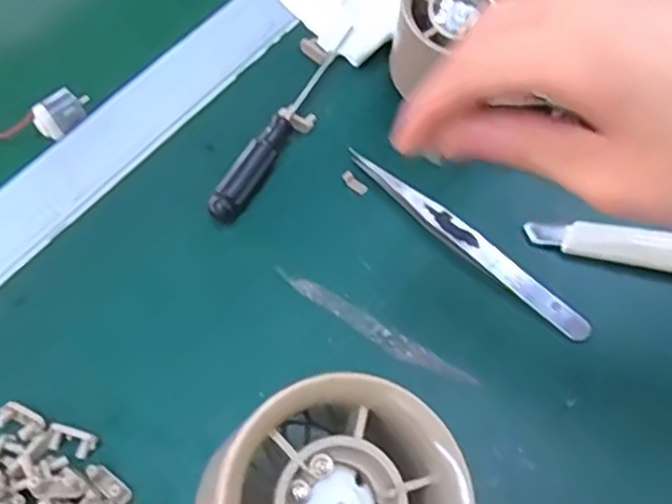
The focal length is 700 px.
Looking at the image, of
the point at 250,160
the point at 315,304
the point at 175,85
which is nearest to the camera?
the point at 315,304

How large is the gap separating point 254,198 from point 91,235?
0.076m

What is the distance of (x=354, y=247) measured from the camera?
0.312m

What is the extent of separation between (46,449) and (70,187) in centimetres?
12.9

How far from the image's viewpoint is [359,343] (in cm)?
28.7

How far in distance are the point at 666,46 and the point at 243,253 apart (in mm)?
189

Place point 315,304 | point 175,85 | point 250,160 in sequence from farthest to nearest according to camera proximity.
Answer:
point 175,85
point 250,160
point 315,304

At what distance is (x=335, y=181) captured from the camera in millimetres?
330

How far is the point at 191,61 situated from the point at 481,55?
21.6 cm

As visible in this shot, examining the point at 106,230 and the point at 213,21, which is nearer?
the point at 106,230

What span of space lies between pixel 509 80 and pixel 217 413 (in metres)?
0.164

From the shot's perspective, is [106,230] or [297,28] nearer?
[106,230]

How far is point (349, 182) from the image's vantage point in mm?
329

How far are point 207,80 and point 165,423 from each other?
0.189 meters

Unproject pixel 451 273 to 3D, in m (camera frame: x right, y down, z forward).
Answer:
(0.051, 0.010, 0.307)

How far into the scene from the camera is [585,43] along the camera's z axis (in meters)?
0.188

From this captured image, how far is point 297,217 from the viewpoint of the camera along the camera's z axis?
0.322m

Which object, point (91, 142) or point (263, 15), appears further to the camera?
point (263, 15)

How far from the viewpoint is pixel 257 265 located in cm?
30.9

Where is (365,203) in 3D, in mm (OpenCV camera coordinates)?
(14, -22, 323)

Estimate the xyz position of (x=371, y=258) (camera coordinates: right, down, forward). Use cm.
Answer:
(1.5, 0.3, 31.0)

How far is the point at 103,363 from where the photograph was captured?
28.7 centimetres

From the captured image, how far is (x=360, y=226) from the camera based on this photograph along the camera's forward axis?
0.317 metres
